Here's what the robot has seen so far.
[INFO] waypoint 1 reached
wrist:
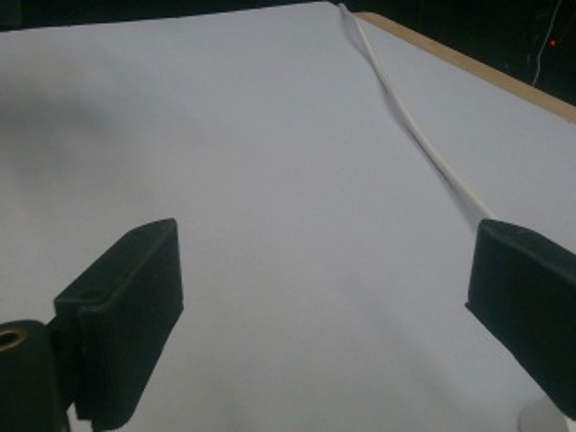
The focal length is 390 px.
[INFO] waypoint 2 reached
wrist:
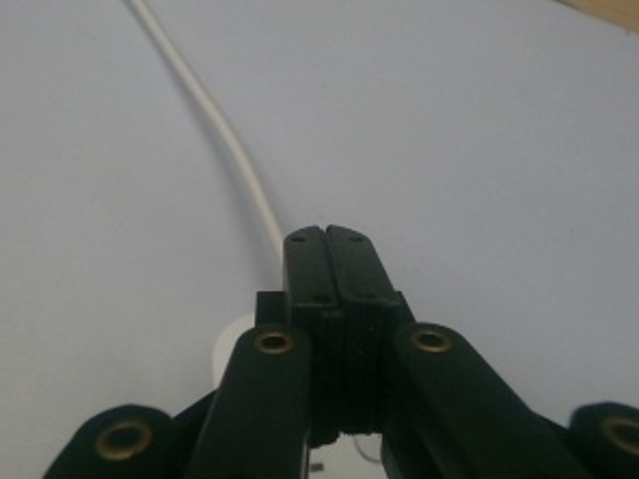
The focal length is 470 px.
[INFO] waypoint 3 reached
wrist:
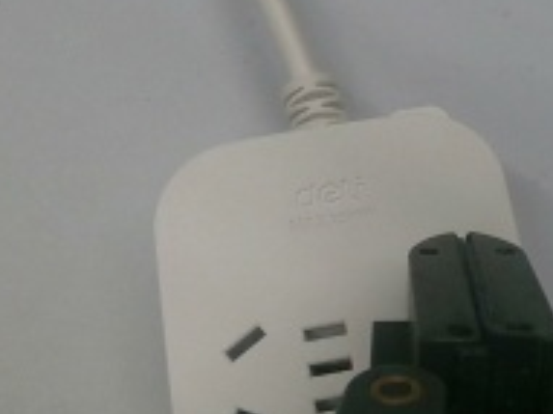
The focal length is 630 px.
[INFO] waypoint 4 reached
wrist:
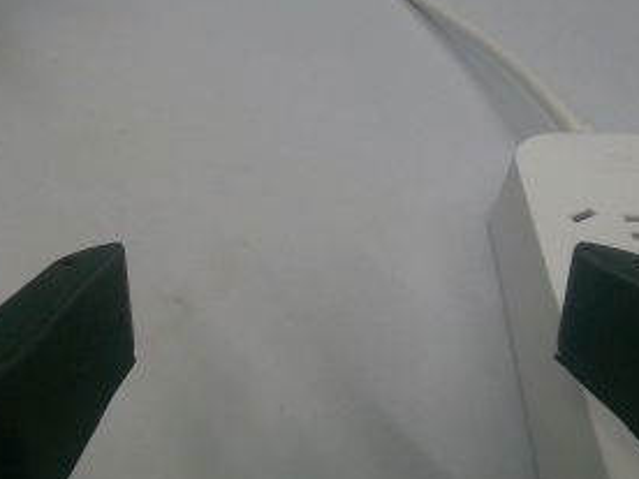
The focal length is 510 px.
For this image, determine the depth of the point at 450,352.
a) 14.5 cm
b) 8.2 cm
a
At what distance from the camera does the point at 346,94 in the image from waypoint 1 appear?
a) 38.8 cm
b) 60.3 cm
a
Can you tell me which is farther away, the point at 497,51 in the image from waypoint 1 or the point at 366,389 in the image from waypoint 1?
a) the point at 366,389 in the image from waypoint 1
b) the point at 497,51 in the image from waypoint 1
b
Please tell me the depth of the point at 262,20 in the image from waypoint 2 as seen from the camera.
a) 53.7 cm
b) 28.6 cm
b
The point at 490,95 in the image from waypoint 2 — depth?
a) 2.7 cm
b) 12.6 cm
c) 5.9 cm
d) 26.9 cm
d
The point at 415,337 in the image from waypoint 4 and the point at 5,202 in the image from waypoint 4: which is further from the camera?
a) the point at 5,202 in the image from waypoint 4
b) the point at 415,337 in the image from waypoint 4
a
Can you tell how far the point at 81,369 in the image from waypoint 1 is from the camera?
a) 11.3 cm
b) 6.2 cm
b
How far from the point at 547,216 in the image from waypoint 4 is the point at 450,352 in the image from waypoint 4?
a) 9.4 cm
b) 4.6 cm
b
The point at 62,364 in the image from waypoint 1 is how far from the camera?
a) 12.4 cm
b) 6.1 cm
b
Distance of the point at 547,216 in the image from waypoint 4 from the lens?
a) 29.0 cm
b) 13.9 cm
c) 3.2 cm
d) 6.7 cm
b
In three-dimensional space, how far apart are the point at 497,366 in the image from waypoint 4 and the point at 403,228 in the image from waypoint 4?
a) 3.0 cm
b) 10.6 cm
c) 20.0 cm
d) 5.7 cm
d
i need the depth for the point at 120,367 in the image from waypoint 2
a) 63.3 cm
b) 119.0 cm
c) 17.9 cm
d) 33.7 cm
c
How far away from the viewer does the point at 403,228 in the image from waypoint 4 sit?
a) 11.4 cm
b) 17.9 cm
b
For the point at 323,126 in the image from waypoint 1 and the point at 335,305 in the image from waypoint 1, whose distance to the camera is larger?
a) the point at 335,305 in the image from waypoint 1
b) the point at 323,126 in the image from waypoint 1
b
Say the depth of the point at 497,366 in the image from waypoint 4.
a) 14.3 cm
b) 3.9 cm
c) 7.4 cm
a
